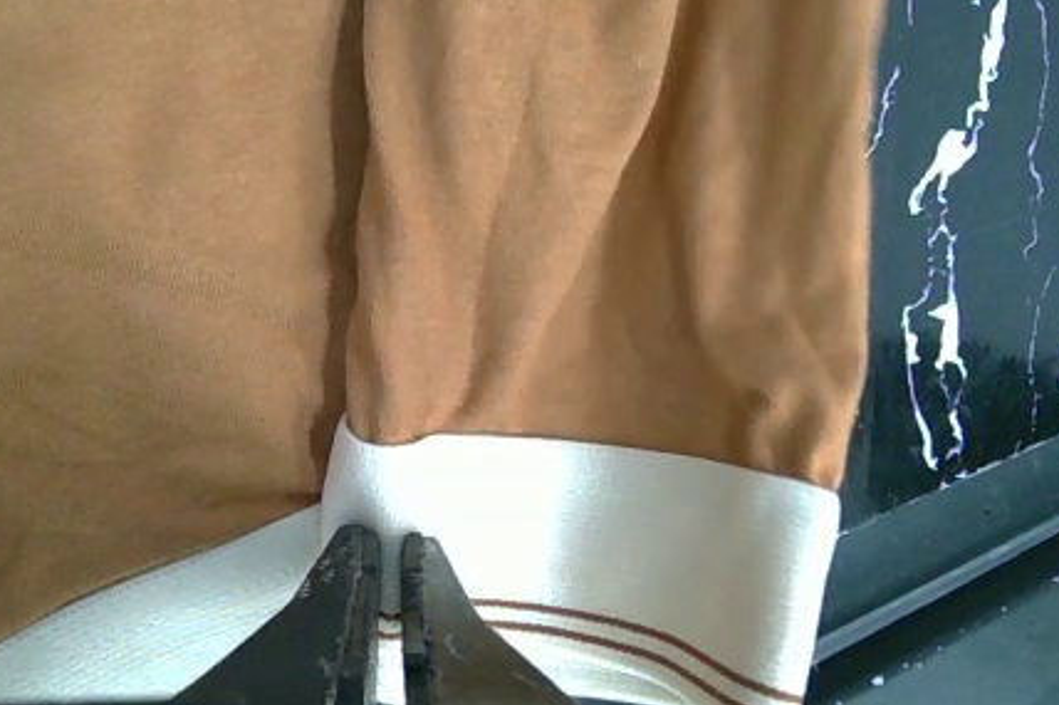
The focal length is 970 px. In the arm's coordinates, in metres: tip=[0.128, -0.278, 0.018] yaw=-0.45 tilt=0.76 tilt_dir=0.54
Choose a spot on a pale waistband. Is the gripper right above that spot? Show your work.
Pale waistband: pixel (602, 552)
Spot straight below the gripper: (394, 562)
Gap right in the image ≈ 0.039 m
Gap up in the image ≈ -0.005 m
Image right, in the arm's axes = (cos(yaw), sin(yaw)) = (cos(-0.45), sin(-0.45)) = (0.900, -0.435)
Image up, in the arm's axes = (-sin(yaw), cos(yaw)) = (0.435, 0.900)
Move = gap right * image right + gap up * image up = 0.039 * (0.900, -0.435) + (-0.005) * (0.435, 0.900) = (0.033, -0.021) m
New position = tip + move = (0.128, -0.278) + (0.033, -0.021) = (0.161, -0.299) m
Length of the move = sqrt(0.033^2 + (-0.021)^2) = 0.039 m
Lined up (within 0.02 m)? 0.039 >= 0.02, so no
